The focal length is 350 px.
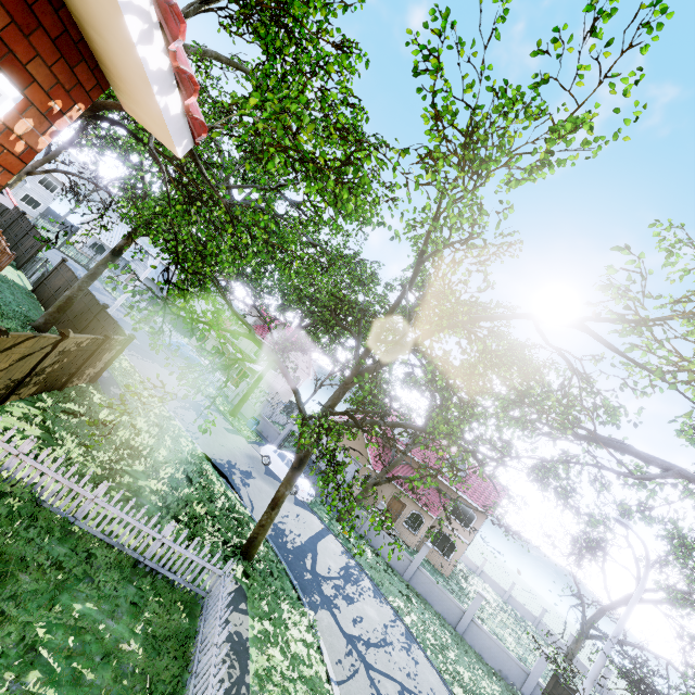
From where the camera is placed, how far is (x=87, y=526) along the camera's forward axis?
7.64 m

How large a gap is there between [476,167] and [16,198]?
5781cm

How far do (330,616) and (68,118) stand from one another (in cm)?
1460

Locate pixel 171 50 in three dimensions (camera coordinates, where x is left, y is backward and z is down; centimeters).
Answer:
(116, -229, -195)

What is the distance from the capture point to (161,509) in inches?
410

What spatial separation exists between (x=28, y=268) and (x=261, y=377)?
650 inches

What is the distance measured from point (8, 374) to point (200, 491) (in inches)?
271

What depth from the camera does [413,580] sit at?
69.8 ft

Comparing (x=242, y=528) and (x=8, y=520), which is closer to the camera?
(x=8, y=520)

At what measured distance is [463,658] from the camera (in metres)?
16.8

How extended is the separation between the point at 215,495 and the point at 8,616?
26.6 feet

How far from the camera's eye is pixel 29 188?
42.9 metres

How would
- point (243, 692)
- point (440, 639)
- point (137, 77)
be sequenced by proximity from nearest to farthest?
point (137, 77), point (243, 692), point (440, 639)

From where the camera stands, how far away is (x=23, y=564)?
6023 mm

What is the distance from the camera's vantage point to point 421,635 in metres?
15.8

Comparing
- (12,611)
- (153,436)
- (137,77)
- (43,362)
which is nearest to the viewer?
(137,77)

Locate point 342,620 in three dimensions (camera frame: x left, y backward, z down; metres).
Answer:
(0.17, -12.34, 9.70)

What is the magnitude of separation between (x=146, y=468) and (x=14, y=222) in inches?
1029

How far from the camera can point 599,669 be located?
37.1ft

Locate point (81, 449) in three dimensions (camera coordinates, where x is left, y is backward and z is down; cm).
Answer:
(762, -998, 292)

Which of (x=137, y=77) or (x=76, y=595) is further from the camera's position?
(x=76, y=595)

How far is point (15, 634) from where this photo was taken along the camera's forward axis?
516 cm
